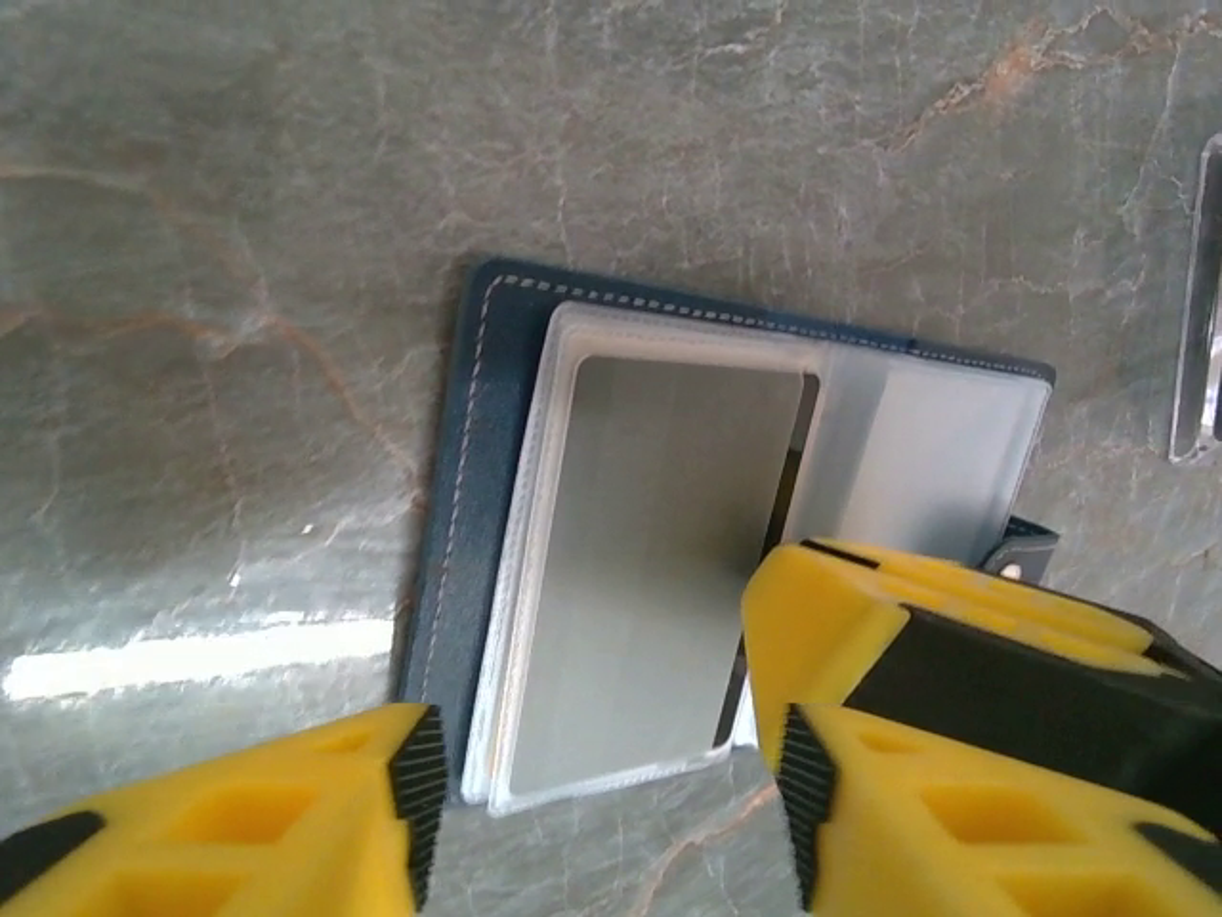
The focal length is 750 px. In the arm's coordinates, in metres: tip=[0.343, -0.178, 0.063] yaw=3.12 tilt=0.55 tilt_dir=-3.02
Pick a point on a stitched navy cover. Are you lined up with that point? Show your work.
Stitched navy cover: at (510, 297)
Spot straight below the gripper: (488, 594)
Error right in the picture ≈ 0.009 m
Error up in the picture ≈ 0.048 m
Picture right, in the arm's axes = (cos(yaw), sin(yaw)) = (cos(3.12), sin(3.12)) = (-1.000, 0.022)
Picture up, in the arm's axes = (-sin(yaw), cos(yaw)) = (-0.022, -1.000)
Move = error right × picture right + error up × picture up = 0.009 × (-1.000, 0.022) + 0.048 × (-0.022, -1.000) = (-0.010, -0.048) m
Goal = tip + move = (0.343, -0.178) + (-0.010, -0.048) = (0.333, -0.226) m
Distance to move = √((-0.010)² + (-0.048)²) = 0.049 m
Lined up (within 0.02 m)? 0.049 ≥ 0.02, so no
